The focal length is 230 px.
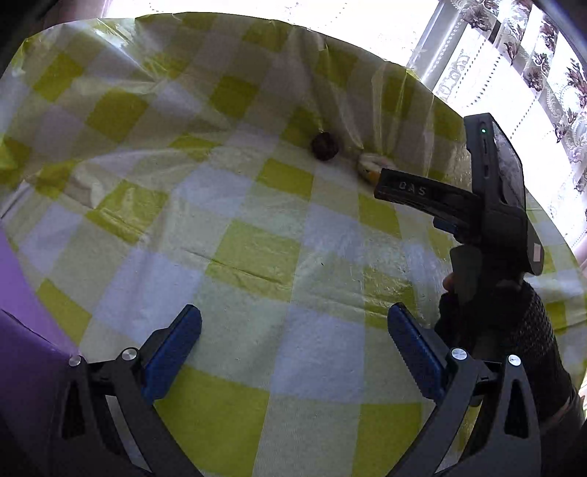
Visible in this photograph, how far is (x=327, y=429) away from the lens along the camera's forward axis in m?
0.094

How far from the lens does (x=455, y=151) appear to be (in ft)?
0.903

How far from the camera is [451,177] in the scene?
0.294 m

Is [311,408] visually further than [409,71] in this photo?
No

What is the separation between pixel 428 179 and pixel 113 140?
0.305m

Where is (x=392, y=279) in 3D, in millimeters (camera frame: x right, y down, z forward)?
(86, 31, 186)

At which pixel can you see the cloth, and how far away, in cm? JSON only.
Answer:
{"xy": [256, 239], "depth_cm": 16.5}

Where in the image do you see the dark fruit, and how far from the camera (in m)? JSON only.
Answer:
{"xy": [324, 145], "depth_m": 0.271}

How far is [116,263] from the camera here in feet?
0.366

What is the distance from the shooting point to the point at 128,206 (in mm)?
140

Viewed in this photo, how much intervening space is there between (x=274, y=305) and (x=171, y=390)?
0.080 m

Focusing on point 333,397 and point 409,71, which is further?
point 409,71

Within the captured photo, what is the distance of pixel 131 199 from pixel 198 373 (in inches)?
5.53

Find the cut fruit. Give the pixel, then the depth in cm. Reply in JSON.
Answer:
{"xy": [368, 165], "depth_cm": 27.3}

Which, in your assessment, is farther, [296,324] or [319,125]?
[319,125]

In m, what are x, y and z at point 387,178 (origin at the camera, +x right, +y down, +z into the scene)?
(0.071, -0.050, 0.159)

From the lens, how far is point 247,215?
0.582ft

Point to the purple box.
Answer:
(22, 330)

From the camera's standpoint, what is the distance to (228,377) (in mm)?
99

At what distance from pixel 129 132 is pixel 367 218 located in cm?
28.4

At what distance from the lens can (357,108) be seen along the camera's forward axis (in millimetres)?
262
